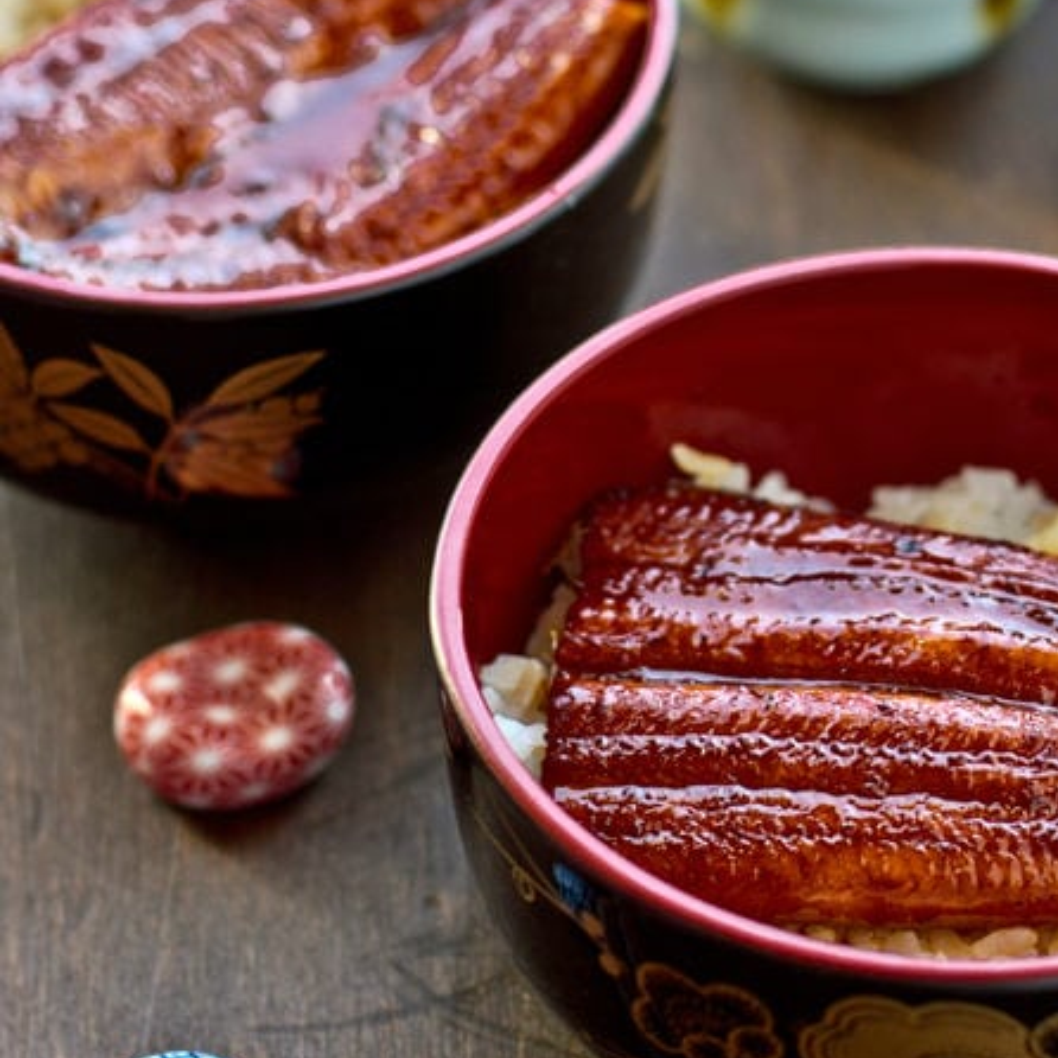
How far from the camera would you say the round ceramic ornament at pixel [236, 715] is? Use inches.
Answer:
It's 20.2 inches away.
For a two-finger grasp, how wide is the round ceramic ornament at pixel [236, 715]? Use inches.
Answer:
I'd put it at 1.4 inches.
